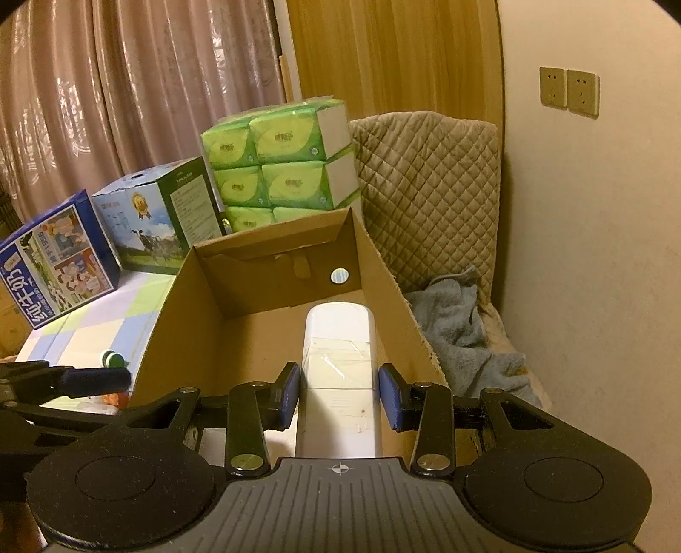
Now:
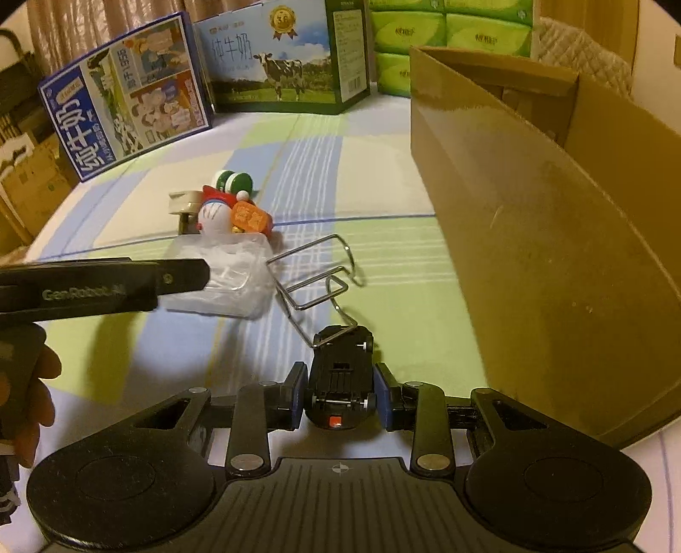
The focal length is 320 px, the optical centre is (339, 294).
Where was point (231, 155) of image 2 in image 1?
[121, 324]
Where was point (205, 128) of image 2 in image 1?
[111, 290]
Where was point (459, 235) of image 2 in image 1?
hidden
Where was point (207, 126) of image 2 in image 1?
[113, 288]
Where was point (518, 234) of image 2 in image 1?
hidden
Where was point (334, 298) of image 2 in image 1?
hidden
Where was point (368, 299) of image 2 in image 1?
hidden
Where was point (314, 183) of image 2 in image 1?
hidden
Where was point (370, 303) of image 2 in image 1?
hidden
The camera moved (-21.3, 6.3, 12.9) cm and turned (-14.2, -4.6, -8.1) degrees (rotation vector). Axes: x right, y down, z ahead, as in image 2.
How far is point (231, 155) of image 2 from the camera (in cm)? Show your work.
In image 1: (121, 324)
Lens distortion: too large to triangulate
Depth by eye: about 38.1 cm
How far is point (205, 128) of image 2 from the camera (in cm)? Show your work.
In image 1: (111, 290)
Lens distortion: too large to triangulate
Depth by eye: about 46.0 cm
